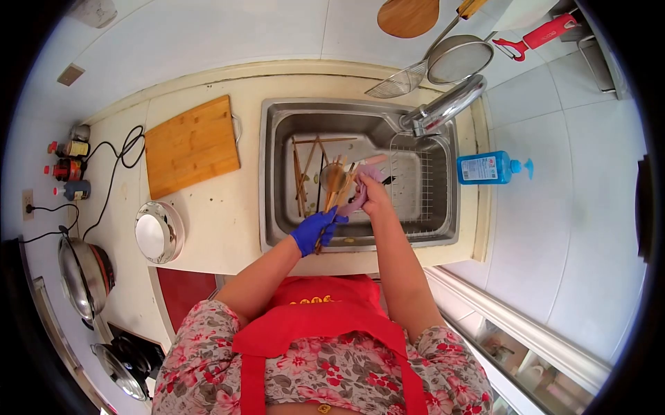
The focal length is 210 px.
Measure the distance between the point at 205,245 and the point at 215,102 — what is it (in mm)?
409

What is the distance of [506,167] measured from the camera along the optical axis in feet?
1.38

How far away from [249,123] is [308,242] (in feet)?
1.18

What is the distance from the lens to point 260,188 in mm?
545

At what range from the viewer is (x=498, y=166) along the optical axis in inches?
17.09

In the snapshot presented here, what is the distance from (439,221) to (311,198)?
1.494 ft

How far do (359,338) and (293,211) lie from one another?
1.802ft

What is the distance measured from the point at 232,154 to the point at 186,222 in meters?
0.24

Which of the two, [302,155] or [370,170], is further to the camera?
[302,155]

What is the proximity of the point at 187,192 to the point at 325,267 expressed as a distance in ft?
1.51

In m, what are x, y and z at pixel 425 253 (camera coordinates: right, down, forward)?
(0.312, 0.138, 0.614)

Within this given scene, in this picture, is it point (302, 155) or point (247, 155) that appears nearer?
point (247, 155)

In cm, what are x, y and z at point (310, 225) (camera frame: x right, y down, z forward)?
(-3.7, 3.5, 46.7)

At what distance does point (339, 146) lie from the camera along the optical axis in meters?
0.76

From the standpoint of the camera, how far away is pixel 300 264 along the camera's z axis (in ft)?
1.98

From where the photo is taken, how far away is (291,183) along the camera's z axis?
2.414 feet

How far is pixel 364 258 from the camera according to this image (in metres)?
0.59

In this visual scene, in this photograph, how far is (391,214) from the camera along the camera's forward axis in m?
0.45

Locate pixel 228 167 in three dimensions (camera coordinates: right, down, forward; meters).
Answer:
(-0.266, -0.115, 0.523)

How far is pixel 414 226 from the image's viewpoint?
0.64 m
